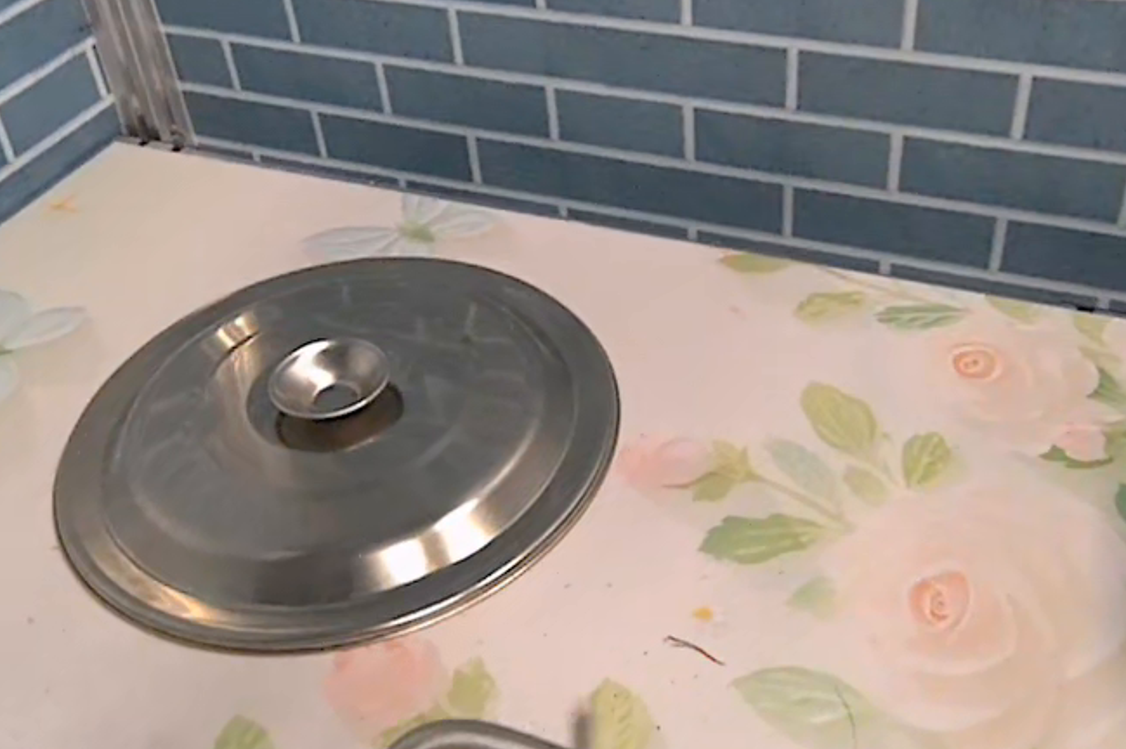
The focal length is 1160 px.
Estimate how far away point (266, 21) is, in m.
0.750
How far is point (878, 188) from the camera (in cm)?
66.1
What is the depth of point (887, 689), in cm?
43.3
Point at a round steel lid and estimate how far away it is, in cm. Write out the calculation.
Location: (353, 442)
Endpoints: (63, 545), (608, 364)
Apparent span = sqrt((608 - 63)^2 + (545 - 364)^2) = 574 px
Physical span ≈ 25.3 cm
Distance = focal length * physical span / apparent span = 1160 * 25.3 / 574 = 51.1 cm
